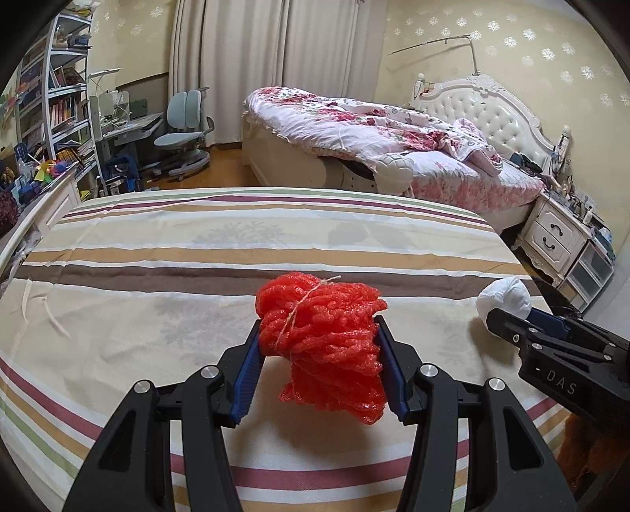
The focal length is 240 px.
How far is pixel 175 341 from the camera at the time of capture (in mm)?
142

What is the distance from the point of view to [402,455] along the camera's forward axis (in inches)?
3.95

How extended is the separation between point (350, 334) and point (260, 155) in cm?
171.4

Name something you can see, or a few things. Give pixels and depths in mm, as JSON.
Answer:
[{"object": "tissue", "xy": [506, 297], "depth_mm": 137}, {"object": "striped bed cover", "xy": [158, 252], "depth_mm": 205}]

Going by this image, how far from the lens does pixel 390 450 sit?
103 millimetres

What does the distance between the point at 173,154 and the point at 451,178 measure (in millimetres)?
2488

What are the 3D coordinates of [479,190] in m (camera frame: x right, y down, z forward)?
(0.636, -0.292, 0.765)

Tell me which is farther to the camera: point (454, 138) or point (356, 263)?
point (454, 138)

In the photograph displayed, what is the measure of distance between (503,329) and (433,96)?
9.770 ft

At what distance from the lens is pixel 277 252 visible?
8.72 inches

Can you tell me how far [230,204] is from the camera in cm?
28.2

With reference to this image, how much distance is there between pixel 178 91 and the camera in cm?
166.3

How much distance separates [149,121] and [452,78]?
9.895 feet

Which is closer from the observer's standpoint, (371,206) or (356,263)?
(356,263)

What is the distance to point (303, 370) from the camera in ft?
0.318

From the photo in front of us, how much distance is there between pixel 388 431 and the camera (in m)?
0.112

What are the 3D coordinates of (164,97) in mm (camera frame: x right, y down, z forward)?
(-1605, -1752, 1670)

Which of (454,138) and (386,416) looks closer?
(386,416)
